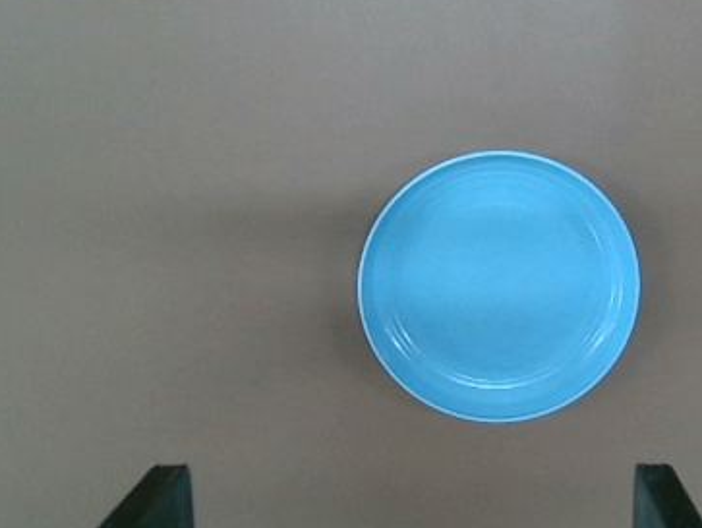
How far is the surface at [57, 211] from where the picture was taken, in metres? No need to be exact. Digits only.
0.56
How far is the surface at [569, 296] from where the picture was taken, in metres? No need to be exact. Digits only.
0.53
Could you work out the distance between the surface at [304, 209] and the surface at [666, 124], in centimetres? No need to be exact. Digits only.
26
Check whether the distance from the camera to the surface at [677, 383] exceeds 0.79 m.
nope
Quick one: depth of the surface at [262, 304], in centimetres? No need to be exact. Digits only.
56
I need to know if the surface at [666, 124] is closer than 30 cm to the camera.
nope
